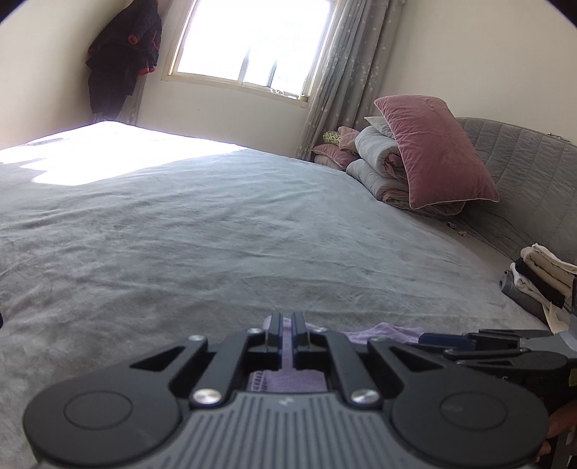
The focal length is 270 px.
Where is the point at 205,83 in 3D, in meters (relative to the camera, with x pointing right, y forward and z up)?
(-0.754, 2.048, 1.580)

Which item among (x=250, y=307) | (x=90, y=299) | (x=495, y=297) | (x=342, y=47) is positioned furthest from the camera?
(x=342, y=47)

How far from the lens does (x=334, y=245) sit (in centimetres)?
48.3

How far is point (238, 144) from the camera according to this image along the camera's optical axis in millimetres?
2358

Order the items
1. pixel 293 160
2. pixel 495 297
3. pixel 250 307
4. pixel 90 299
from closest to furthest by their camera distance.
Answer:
pixel 90 299, pixel 250 307, pixel 495 297, pixel 293 160

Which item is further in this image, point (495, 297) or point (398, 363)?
point (495, 297)

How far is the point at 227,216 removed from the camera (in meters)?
0.46

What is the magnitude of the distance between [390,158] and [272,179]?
56.8cm

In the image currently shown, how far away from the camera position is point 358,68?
209.7 centimetres

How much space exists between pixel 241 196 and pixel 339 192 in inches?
19.74

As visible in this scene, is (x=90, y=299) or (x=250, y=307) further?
(x=250, y=307)

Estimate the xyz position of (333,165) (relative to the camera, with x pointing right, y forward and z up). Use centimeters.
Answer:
(35.8, 198.6, 68.8)

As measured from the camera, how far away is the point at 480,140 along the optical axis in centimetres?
111.8

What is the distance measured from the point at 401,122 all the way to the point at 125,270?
1.18 meters

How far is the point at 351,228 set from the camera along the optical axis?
599mm

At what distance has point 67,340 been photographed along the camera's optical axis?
14.9 centimetres

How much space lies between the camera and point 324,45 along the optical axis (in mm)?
2026

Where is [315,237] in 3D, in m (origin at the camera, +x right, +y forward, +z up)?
(0.052, 0.485, 0.031)

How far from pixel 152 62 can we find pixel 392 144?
207.6 centimetres

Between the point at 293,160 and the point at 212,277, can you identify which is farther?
the point at 293,160

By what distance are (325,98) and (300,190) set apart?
6.083 feet

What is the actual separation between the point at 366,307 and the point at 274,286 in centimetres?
11.9

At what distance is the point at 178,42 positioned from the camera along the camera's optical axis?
69.89 inches
